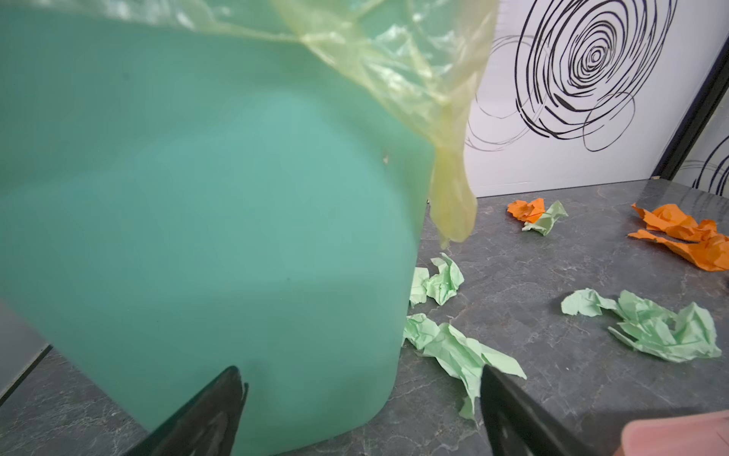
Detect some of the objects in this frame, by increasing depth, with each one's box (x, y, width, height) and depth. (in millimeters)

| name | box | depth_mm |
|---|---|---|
| green trash bin | [0, 6, 478, 449] | 74 |
| crumpled green paper | [404, 314, 123, 106] | 228 |
| crumpled green paper | [561, 288, 56, 29] | 287 |
| crumpled green paper | [424, 253, 40, 53] | 307 |
| crumpled green paper | [522, 201, 46, 35] | 413 |
| crumpled orange paper | [507, 198, 38, 25] | 429 |

